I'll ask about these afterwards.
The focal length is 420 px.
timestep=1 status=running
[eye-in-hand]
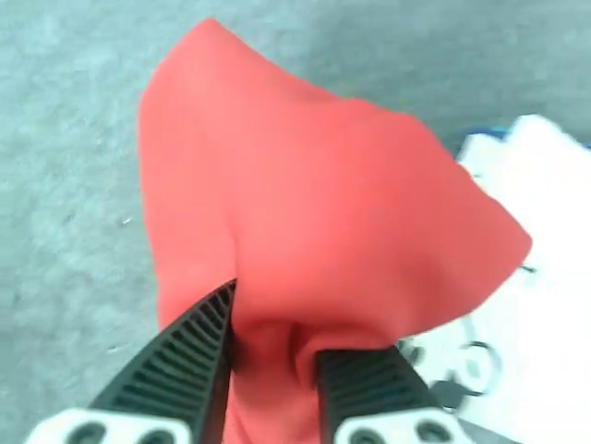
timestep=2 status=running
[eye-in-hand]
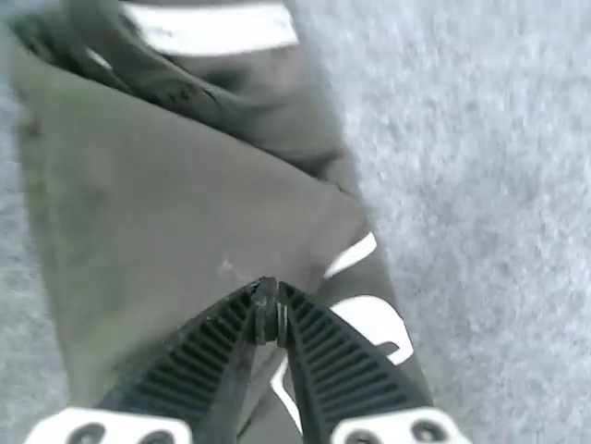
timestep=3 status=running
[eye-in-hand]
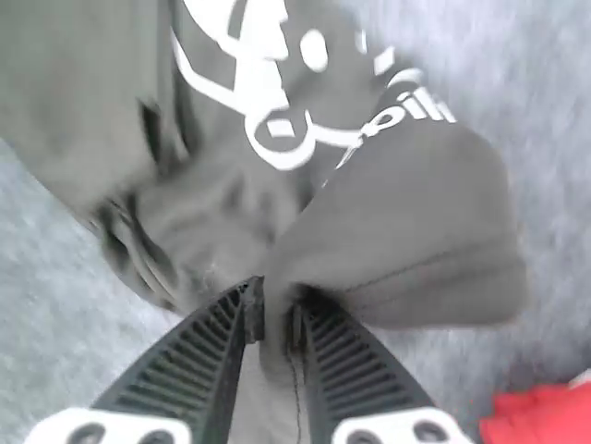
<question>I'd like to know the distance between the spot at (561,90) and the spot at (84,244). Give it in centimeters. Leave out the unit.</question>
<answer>23.6</answer>
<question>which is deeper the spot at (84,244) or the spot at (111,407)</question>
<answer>spot at (84,244)</answer>
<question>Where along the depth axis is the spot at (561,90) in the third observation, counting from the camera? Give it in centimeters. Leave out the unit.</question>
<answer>19.5</answer>
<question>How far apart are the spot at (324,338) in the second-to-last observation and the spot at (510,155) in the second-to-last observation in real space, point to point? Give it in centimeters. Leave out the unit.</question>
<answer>12.3</answer>
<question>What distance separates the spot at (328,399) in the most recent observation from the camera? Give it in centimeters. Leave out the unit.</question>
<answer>8.4</answer>
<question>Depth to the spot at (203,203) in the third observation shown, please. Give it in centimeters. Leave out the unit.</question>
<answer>19.2</answer>
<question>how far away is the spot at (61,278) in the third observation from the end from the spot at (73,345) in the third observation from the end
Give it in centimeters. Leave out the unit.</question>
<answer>4.8</answer>
